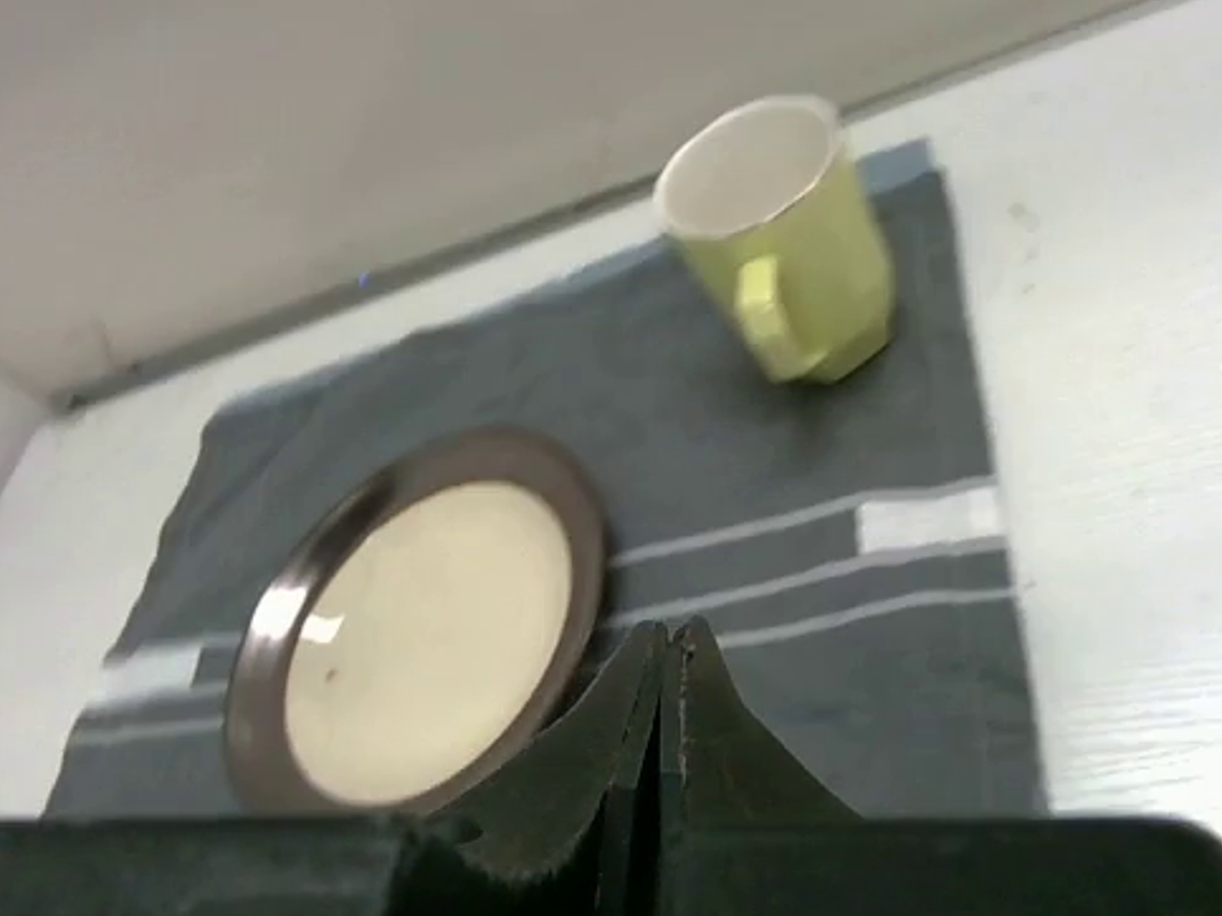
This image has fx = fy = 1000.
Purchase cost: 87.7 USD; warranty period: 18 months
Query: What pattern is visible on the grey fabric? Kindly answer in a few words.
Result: White stripes with white rectangular blocks
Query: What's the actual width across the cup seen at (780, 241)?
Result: 0.079 m.
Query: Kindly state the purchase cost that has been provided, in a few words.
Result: 87.7 USD
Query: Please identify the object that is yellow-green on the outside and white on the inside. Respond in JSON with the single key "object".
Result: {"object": "mug"}
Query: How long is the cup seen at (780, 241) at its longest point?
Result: 0.125 m.
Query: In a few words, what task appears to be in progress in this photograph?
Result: Tabletop manipulation of dishware with a gripper
